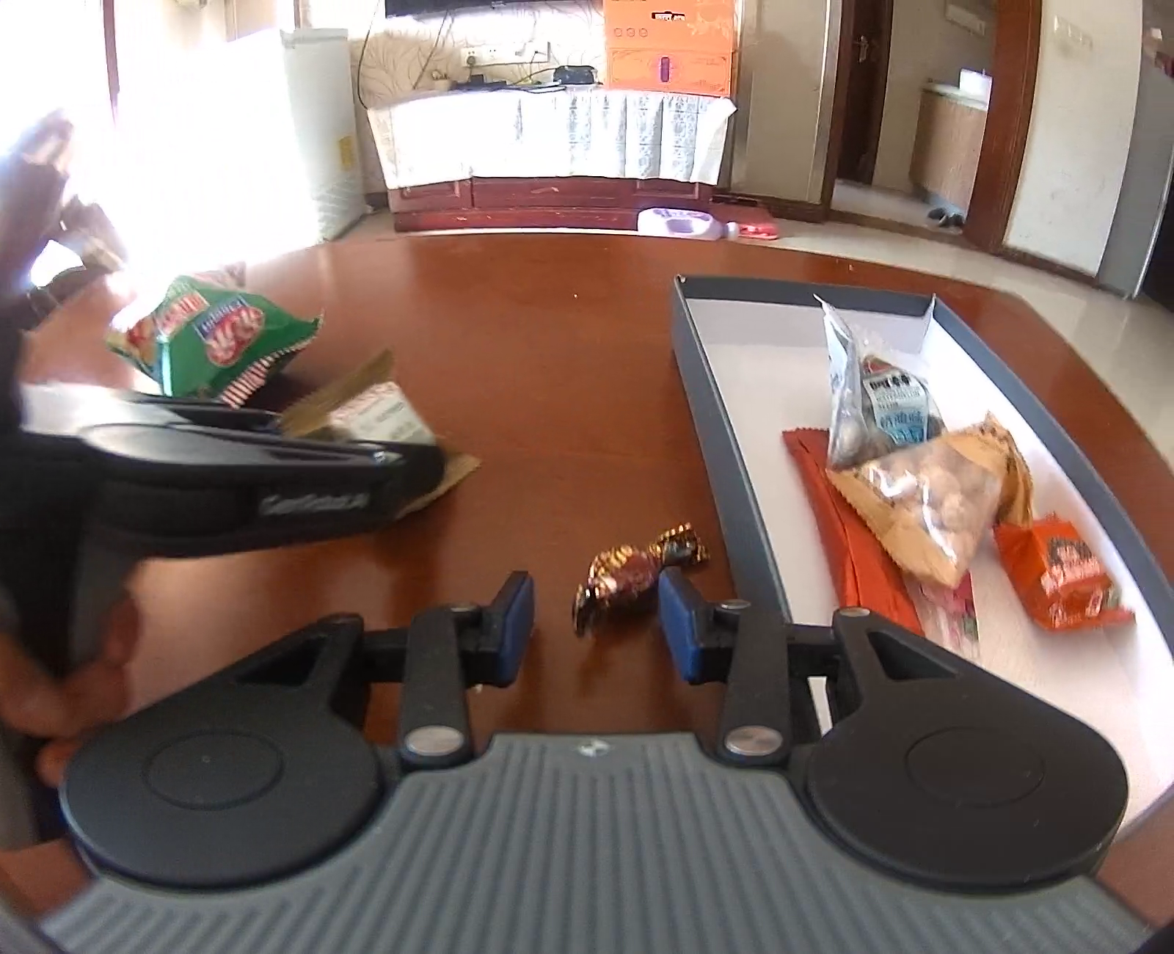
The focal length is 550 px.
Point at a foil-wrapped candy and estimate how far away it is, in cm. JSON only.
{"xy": [621, 574], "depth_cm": 15.3}
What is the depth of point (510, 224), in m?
1.795
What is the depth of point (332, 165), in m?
1.666
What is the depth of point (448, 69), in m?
1.725
